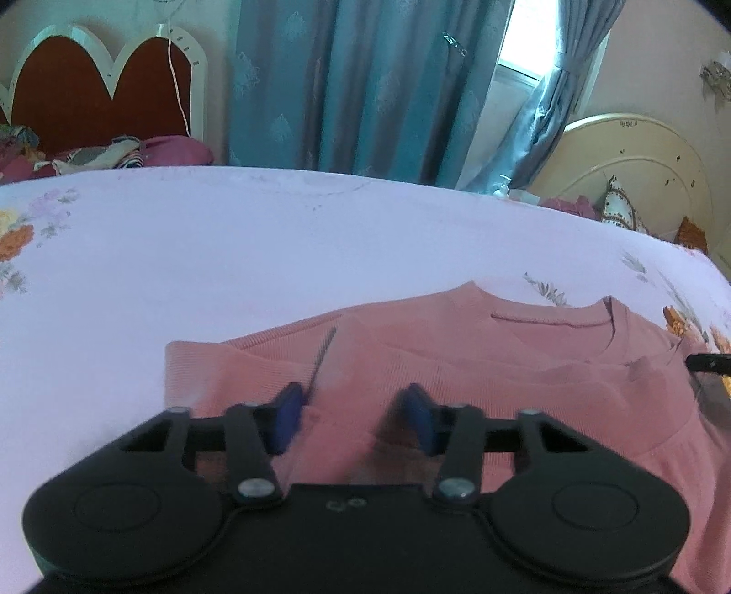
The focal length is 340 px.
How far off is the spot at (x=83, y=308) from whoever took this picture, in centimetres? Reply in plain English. The distance from the camera to the spot at (x=83, y=308) is 17.3 cm.
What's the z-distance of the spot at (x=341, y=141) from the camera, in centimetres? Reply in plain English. The spot at (x=341, y=141) is at a depth of 108.5 cm.
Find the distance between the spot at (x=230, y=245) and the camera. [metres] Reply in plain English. The spot at (x=230, y=245) has a depth from the camera of 0.243 m.
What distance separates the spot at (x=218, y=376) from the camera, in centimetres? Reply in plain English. From the viewpoint of this photo, the spot at (x=218, y=376) is 14.8 cm away.
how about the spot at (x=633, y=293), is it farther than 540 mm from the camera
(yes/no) no
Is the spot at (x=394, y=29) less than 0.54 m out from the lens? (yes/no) no
